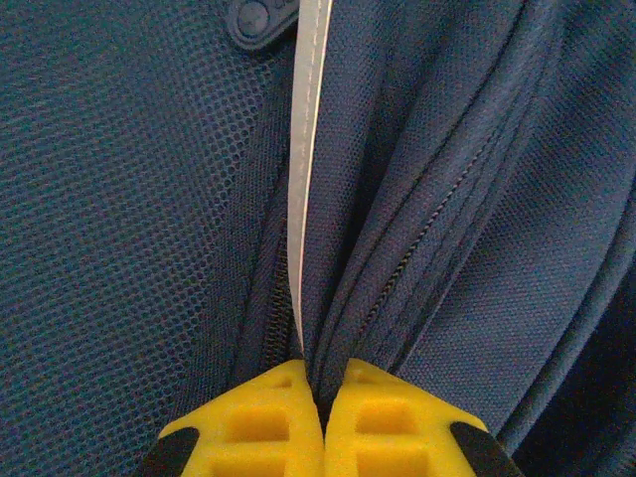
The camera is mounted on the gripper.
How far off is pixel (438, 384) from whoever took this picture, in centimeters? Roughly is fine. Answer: 12 cm.
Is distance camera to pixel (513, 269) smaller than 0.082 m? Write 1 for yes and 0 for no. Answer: 0
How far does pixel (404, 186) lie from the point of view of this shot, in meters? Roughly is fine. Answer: 0.09 m.
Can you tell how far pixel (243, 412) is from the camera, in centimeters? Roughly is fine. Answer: 7 cm.
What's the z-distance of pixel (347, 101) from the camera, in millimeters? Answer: 97 mm.
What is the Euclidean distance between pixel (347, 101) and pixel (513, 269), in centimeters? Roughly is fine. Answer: 7 cm.
